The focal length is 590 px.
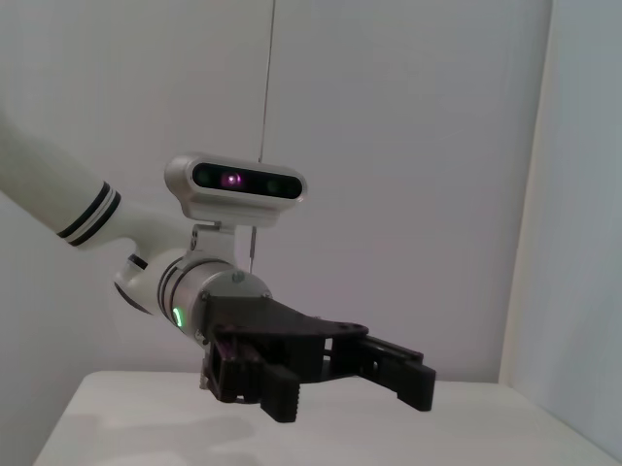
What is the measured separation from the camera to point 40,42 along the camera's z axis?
69.9cm

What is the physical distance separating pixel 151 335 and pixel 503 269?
50.1 centimetres

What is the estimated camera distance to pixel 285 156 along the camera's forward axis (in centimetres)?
77.1

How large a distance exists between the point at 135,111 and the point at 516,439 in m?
0.59

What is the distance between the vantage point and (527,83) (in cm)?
82.4

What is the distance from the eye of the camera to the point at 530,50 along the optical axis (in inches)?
32.22

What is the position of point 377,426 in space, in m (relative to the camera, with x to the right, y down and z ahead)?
(0.066, 0.211, 0.650)

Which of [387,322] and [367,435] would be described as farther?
[387,322]

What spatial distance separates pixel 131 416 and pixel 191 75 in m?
0.41

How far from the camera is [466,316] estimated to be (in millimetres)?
856

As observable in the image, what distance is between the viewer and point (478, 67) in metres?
0.81

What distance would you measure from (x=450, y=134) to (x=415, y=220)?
12.8 cm

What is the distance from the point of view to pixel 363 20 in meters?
0.77

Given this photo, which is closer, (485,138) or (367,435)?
(367,435)

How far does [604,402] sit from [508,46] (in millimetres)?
473

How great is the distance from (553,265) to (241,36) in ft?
1.63

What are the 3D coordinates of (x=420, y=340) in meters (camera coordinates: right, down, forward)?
(0.147, 0.152, 0.847)

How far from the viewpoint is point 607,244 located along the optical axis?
678mm

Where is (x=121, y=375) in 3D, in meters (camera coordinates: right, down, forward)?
(-0.242, 0.174, 0.732)

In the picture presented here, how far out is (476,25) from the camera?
0.80 metres
